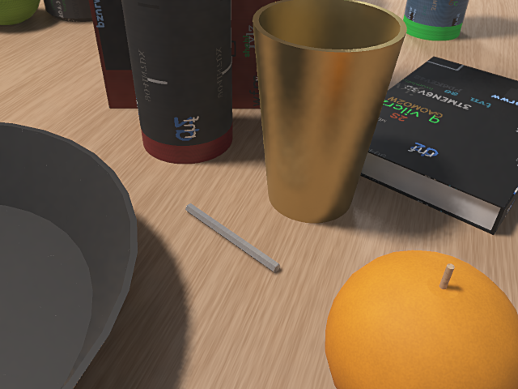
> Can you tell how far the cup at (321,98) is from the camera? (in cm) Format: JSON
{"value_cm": 23.4}
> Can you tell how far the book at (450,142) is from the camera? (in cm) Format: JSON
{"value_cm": 33.0}
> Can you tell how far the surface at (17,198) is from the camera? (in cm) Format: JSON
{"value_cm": 29.4}
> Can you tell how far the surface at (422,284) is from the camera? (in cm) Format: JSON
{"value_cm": 17.2}
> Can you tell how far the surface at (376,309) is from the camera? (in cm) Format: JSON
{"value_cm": 17.1}
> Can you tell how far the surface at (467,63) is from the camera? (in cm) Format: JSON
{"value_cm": 47.8}
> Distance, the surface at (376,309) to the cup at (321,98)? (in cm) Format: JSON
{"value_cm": 10.6}
